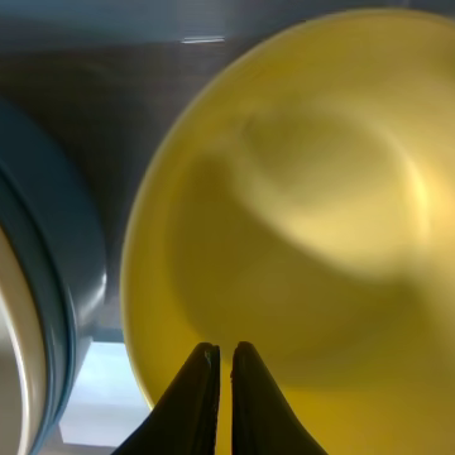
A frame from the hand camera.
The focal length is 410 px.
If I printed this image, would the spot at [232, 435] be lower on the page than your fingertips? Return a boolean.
True
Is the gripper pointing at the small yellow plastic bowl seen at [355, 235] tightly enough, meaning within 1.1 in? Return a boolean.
False
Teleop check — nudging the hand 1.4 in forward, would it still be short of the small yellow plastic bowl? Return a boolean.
True
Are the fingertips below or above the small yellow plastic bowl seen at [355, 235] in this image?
Below
